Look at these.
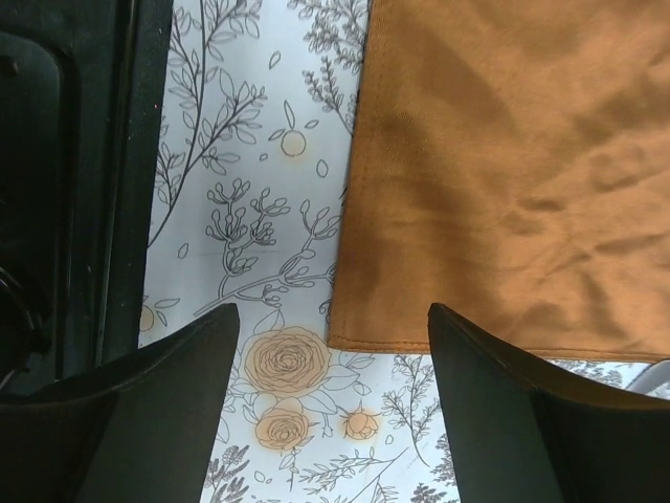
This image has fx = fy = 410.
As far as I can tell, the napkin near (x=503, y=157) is 16cm from the camera.
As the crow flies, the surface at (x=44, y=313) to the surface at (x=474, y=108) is 18cm.
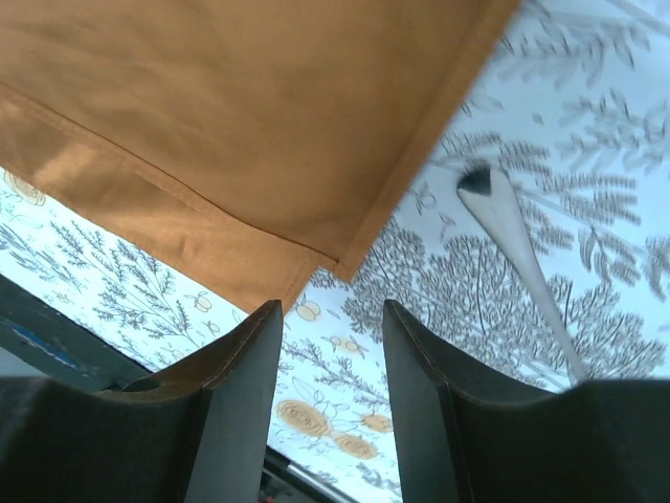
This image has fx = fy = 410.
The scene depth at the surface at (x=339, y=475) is 31cm.
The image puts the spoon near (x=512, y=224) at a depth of 15cm.
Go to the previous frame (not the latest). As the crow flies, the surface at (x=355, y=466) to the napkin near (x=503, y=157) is 17cm.
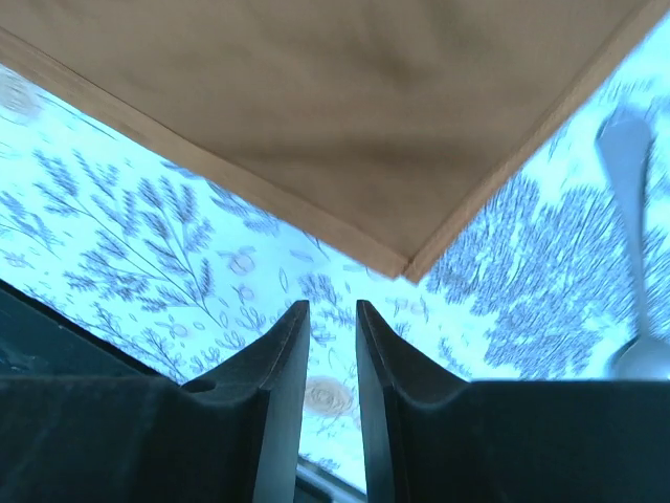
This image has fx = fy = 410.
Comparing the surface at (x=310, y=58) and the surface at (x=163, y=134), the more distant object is the surface at (x=163, y=134).
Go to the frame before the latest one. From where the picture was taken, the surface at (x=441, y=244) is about 16cm away.
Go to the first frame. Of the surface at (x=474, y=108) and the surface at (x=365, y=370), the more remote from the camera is the surface at (x=365, y=370).
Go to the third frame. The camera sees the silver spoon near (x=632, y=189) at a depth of 16cm.
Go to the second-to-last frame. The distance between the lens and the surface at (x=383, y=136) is 14cm.
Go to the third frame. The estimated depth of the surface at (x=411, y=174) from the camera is 17cm.
